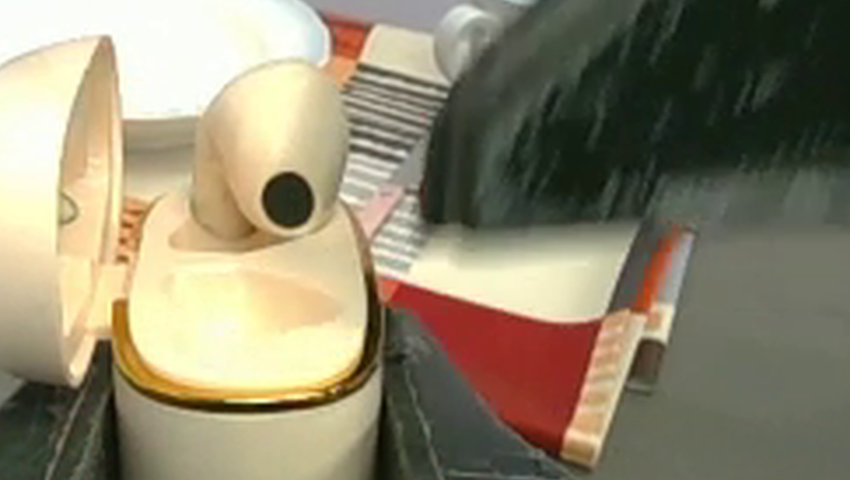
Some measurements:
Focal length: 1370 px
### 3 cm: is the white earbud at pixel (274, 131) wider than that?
no

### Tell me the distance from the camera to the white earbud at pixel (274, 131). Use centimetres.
about 12.9 cm

